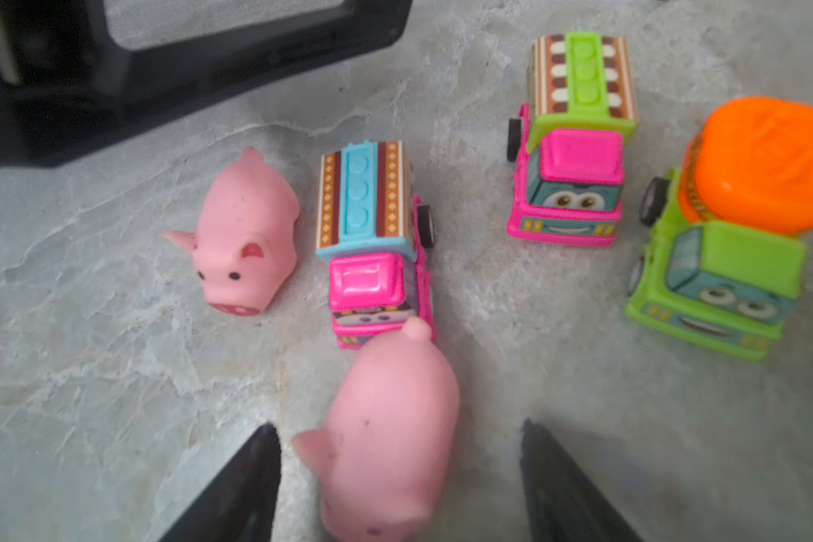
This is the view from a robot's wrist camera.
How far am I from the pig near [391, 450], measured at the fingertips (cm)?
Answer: 1.2 cm.
